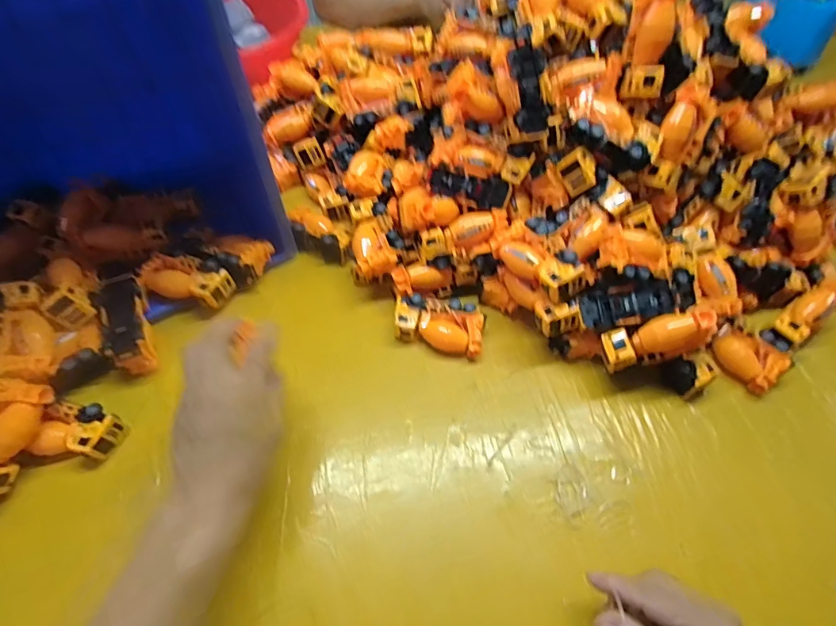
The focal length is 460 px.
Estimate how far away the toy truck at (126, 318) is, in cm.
50.3
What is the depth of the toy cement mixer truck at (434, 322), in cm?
52.8
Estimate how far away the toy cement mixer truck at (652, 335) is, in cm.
46.5
